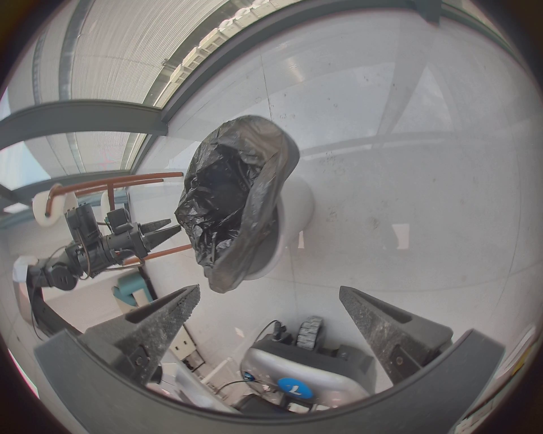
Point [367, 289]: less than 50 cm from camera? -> Yes
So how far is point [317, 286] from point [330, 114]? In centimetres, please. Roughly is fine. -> 51 cm
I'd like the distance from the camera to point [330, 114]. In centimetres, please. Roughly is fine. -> 32 cm
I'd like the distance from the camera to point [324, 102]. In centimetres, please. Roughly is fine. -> 32 cm
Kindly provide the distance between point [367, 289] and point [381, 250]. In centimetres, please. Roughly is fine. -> 13 cm
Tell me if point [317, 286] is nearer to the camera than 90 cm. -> Yes
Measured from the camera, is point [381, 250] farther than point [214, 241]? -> Yes
